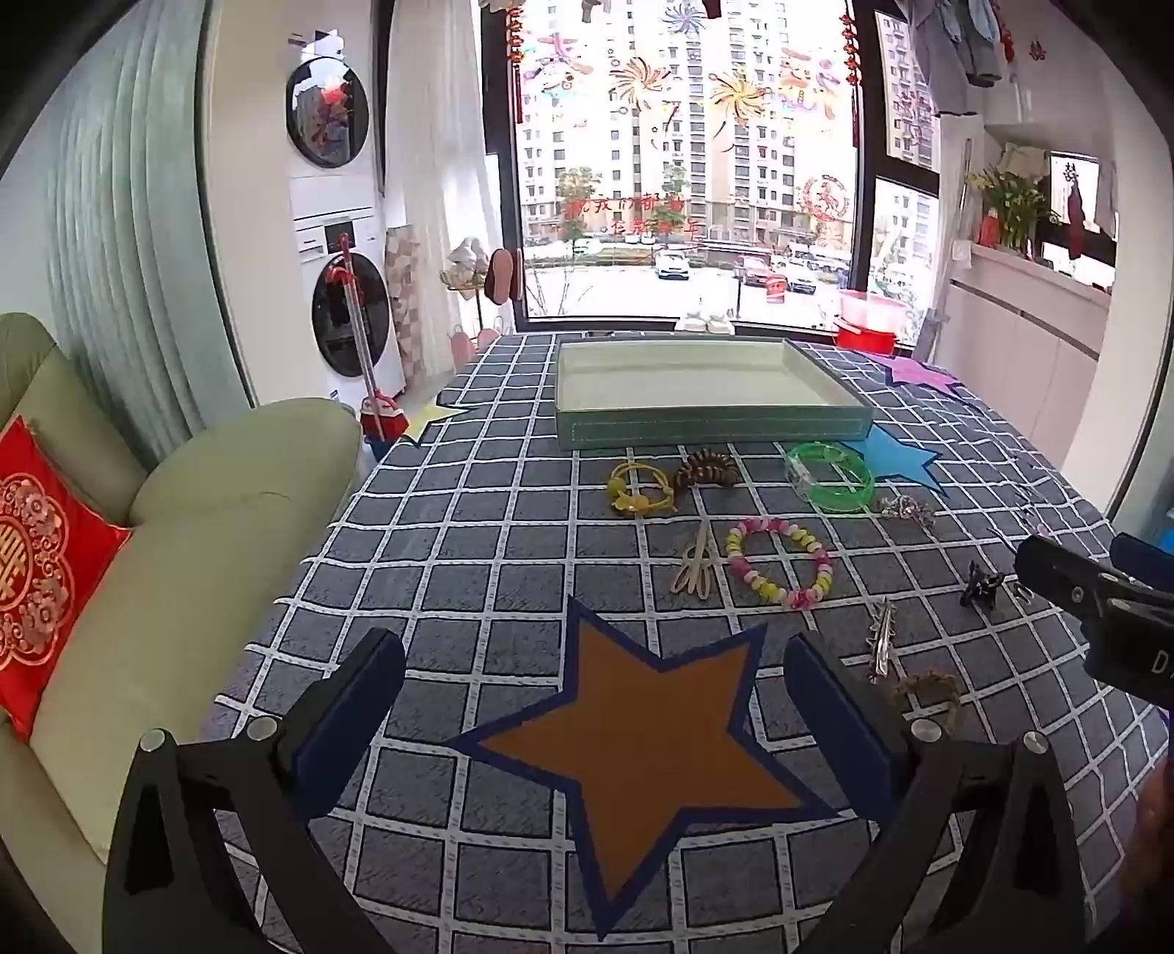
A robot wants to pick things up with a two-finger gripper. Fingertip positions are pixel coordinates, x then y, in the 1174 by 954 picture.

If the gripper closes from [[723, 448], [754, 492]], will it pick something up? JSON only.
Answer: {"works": false, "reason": "slips"}

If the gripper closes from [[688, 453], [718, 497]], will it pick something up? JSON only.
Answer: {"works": true}

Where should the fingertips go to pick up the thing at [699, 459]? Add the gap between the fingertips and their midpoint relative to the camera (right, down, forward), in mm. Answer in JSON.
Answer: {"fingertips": [[677, 459], [737, 493]], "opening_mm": 58, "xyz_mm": [83, -19, 321]}

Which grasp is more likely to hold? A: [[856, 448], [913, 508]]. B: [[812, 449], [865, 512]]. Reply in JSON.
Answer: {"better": "B", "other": "misses"}

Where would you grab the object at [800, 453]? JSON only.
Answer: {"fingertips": [[776, 461], [881, 496]]}

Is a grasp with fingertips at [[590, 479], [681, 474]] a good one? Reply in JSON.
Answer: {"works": false, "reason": "blocked"}

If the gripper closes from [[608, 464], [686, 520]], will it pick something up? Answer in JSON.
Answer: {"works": true}

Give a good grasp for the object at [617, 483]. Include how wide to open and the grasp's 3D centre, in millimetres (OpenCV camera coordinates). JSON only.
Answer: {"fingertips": [[591, 472], [698, 510]], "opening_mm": 86, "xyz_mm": [35, -8, 312]}

